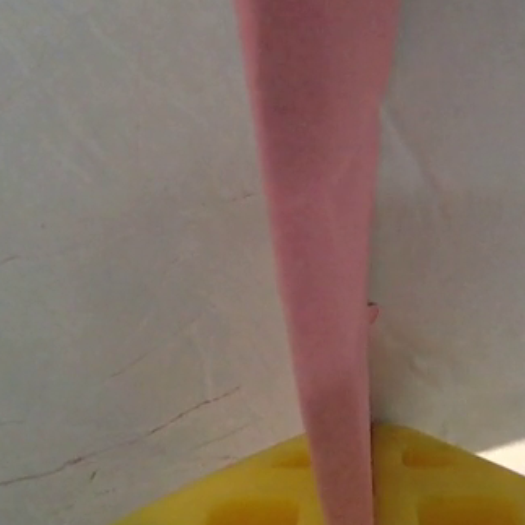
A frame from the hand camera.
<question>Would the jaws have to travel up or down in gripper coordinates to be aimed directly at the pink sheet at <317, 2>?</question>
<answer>Move up.</answer>
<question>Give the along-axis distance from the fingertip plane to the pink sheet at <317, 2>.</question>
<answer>About 0.038 meters, forward only.</answer>
